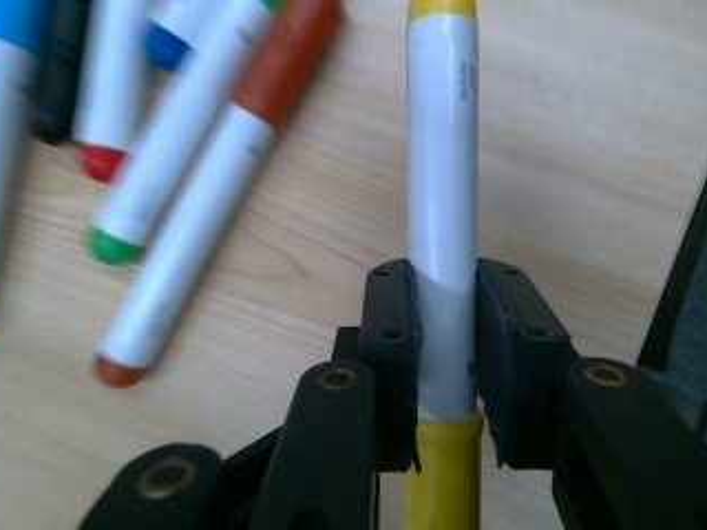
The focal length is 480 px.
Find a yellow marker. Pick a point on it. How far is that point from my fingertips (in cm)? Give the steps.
Where the fingertips would meet: pixel (439, 293), depth ≈ 11.2 cm
Yellow marker: pixel (442, 495), depth ≈ 9.3 cm
Ahead = object depth - fingertip depth = 9.3 - 11.2 = -1.9 cm
Right of the fingertips ≈ -0.1 cm
Down from the fingertips ≈ 3.8 cm
Straight-line distance = √(ahead² + right² + down²) = √((-1.9)² + (-0.1)² + 3.8²) = 4.2 cm
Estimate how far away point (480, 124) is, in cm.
14.7
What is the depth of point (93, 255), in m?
0.14
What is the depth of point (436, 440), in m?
0.09
